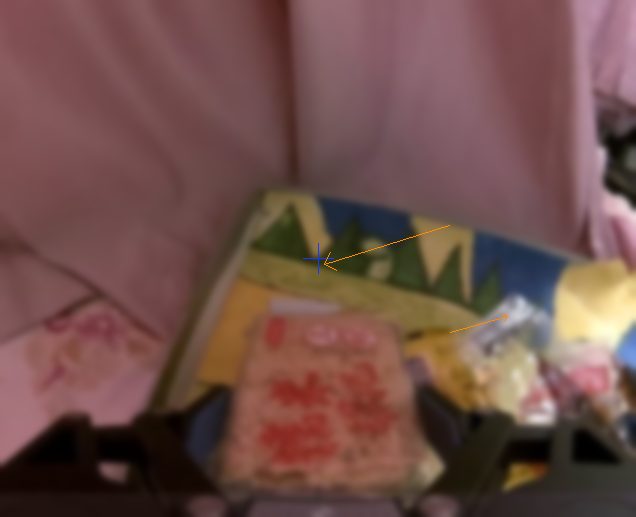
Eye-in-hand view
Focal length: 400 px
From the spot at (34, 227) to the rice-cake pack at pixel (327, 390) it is 0.221 m.
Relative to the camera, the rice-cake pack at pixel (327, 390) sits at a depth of 0.131 m.
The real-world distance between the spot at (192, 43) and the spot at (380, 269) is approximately 0.209 m.
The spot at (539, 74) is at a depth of 0.260 m.
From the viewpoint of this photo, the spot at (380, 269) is 0.290 m away.
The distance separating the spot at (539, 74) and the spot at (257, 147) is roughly 0.236 m.
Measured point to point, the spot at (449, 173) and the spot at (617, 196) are 0.236 m apart.
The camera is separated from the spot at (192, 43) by 0.224 m.
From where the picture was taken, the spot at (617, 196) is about 0.368 m away.
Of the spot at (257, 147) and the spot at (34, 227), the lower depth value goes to the spot at (34, 227).
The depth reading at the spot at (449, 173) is 0.343 m.
